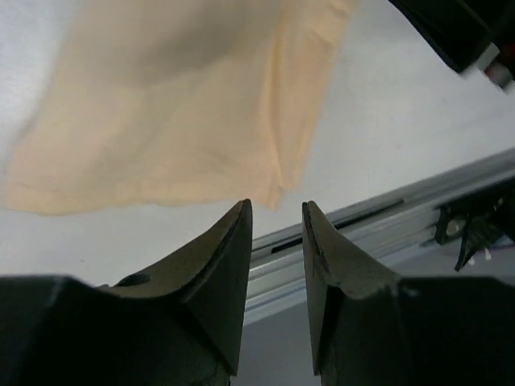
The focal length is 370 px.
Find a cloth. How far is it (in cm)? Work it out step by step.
Pixel: (189, 82)
Edges: (68, 35), (316, 119)
Size in the image = sqrt((316 - 68)^2 + (119 - 35)^2) = 262 px
Real size: about 17.5 cm
Distance from the camera = focal length * real size / size in the image = 370 * 17.5 / 262 = 24.7 cm
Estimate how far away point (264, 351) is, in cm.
46.3
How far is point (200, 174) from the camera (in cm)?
28.4
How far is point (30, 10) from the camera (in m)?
0.191
